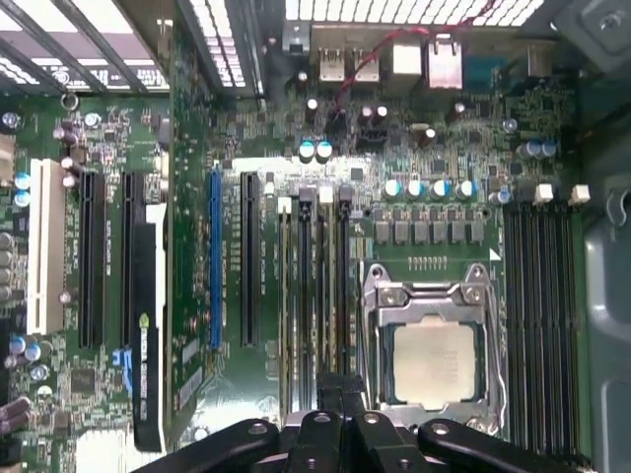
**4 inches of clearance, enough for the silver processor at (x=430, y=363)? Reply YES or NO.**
YES

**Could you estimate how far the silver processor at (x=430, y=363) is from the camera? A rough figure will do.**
Roughly 8 inches from the viewpoint.

